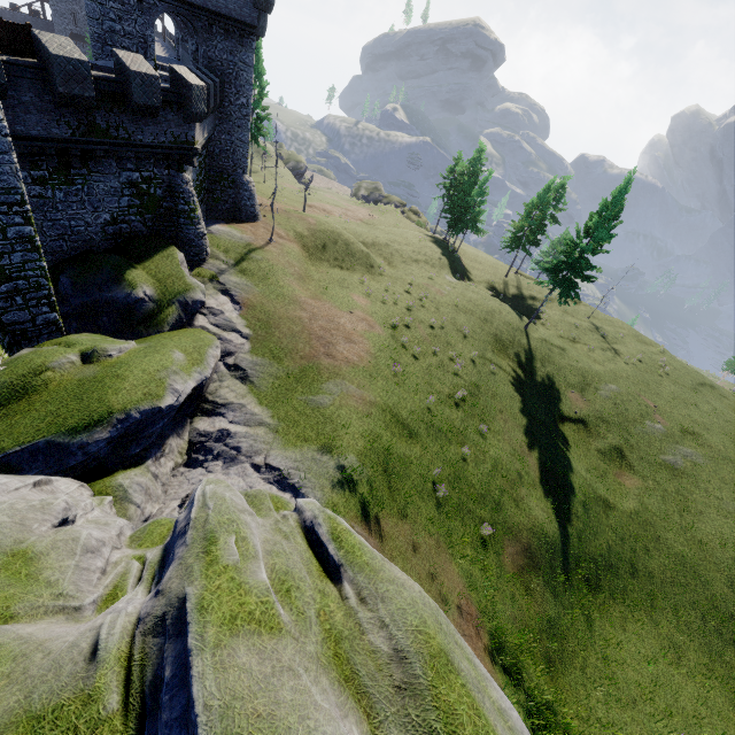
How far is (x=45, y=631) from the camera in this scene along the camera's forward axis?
4984 mm

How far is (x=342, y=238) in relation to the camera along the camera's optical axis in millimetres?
35875

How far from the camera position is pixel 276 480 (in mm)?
13867

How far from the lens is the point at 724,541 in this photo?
2398 cm

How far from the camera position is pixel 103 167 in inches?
736

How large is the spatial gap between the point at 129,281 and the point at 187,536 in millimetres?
17728

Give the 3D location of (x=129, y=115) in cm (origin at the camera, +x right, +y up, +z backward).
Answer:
(-1166, 1234, -1798)

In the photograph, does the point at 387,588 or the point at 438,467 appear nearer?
the point at 387,588

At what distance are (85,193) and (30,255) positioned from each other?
6.82 meters

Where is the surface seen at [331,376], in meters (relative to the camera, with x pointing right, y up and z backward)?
(-1.93, -0.46, -19.64)

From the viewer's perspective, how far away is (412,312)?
31.3m

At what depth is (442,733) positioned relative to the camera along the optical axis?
10.3 feet

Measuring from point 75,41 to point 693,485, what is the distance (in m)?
113

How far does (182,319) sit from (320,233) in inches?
739

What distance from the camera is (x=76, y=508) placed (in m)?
8.47

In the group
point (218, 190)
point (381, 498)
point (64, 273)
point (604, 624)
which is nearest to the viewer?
point (381, 498)

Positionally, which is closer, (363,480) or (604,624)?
(363,480)

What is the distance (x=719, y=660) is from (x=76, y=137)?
41955mm

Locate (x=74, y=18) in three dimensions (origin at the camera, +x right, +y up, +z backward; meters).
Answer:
(-53.35, 63.37, -66.81)

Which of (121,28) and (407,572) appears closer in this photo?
(407,572)

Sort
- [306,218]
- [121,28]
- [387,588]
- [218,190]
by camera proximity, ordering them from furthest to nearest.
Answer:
[306,218] > [218,190] > [121,28] > [387,588]

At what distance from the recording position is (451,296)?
37000 millimetres

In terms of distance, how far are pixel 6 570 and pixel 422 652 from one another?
6.26 meters
